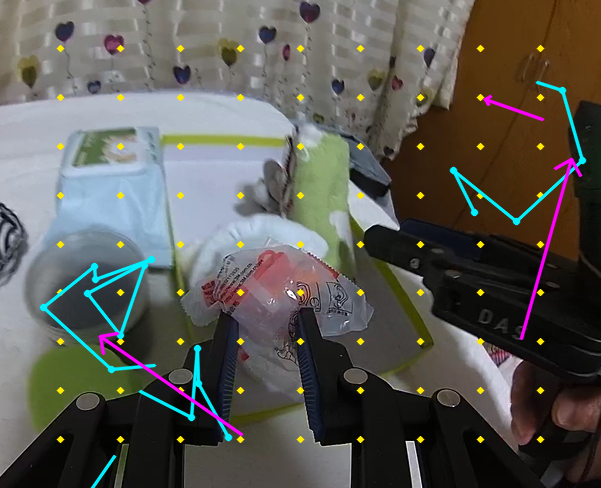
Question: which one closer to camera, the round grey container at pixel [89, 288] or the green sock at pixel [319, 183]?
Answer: the round grey container

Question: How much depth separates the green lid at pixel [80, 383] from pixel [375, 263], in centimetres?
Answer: ~15.8cm

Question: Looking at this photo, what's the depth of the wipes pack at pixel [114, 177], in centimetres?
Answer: ~17.2cm

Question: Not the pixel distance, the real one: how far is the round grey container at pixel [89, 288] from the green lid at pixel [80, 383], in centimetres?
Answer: ~5.4cm

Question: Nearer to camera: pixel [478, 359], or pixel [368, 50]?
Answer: pixel [478, 359]

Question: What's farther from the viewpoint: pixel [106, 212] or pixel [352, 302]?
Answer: pixel [106, 212]

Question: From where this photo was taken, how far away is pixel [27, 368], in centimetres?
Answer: ~12.2cm

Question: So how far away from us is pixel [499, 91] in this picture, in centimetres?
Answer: ~69.5cm

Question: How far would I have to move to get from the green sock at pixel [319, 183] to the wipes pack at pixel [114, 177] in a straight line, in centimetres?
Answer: ~13.6cm

